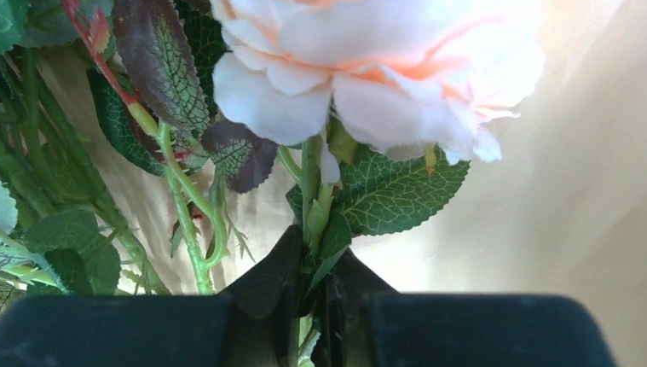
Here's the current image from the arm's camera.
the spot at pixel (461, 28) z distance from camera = 7.3cm
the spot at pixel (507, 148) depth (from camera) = 12.0cm
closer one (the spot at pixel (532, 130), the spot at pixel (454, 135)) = the spot at pixel (454, 135)
